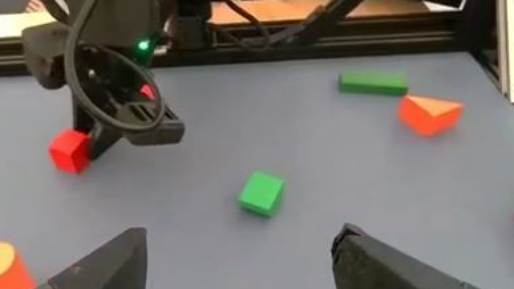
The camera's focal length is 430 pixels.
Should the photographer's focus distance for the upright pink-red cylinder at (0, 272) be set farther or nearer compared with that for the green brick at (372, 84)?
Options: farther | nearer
nearer

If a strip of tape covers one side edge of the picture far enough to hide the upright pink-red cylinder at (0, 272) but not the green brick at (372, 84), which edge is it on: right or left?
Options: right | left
left

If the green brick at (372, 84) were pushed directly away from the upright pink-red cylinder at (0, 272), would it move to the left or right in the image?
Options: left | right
right

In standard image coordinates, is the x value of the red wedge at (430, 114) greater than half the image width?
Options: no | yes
yes

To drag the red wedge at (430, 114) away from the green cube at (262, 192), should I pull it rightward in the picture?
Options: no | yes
yes

